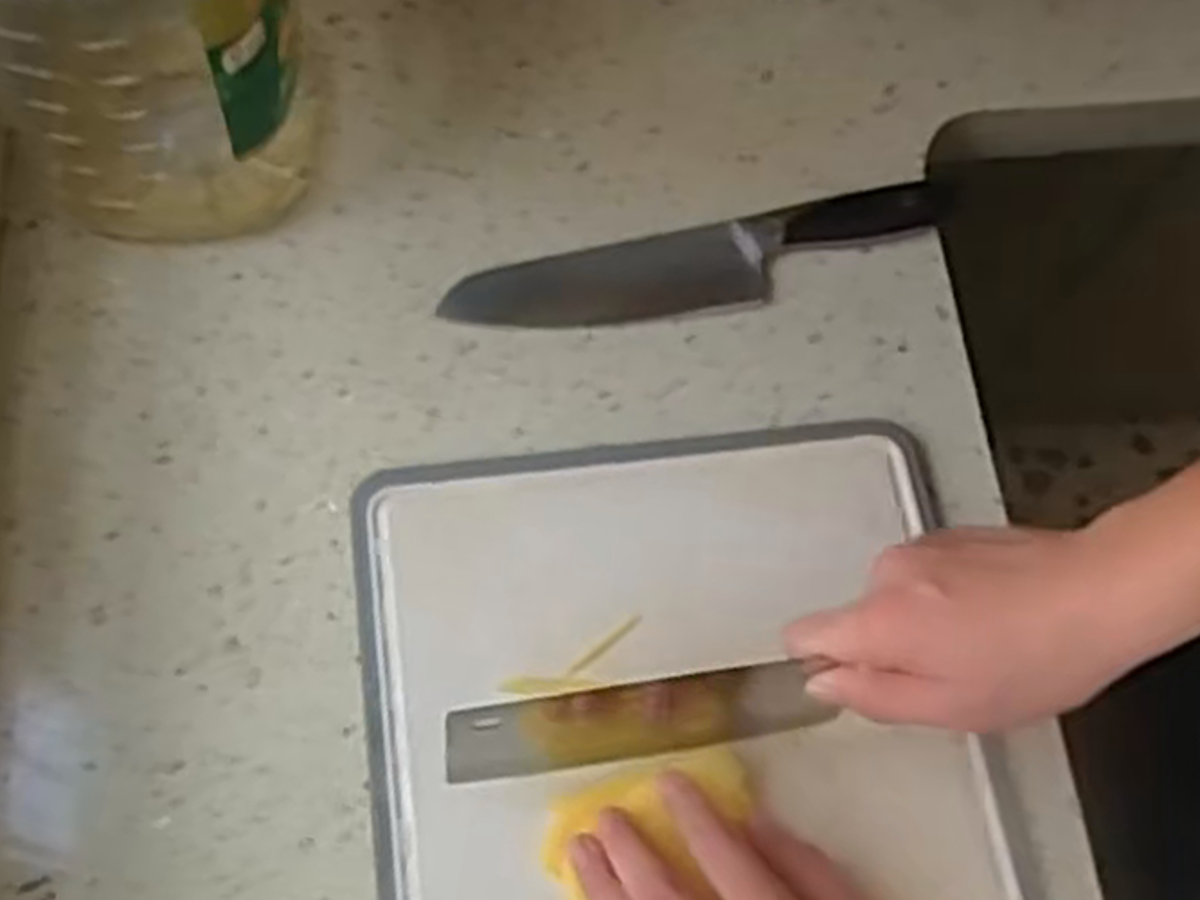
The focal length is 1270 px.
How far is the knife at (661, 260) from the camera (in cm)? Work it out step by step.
Opposite edges: (437, 315), (946, 208)
Actual span across the view: about 28.5 cm
Span in the image = sqrt((946 - 437)^2 + (315 - 208)^2) = 520 px
Depth = focal length * actual span / span in the image = 1270 * 28.5 / 520 = 69.6 cm
